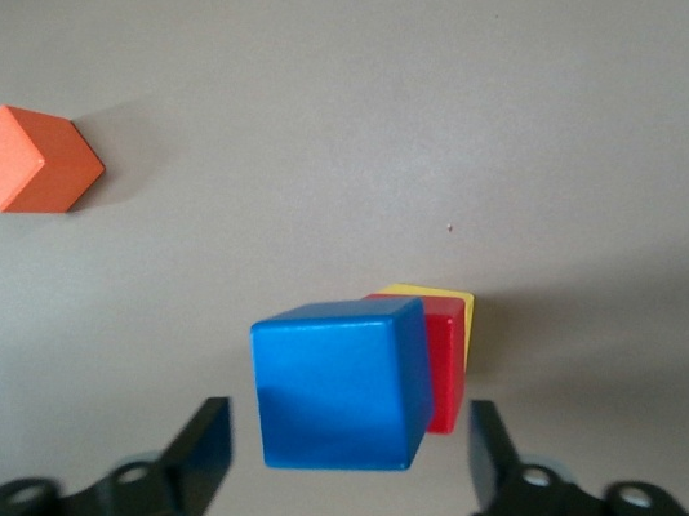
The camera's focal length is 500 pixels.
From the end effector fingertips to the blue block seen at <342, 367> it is 2.7 cm.
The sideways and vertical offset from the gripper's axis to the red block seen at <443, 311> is 3.3 cm right and 2.8 cm up.
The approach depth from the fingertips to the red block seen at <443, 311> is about 3.3 cm.
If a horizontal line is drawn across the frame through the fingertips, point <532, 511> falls below it.
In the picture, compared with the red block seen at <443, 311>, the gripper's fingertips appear lower.
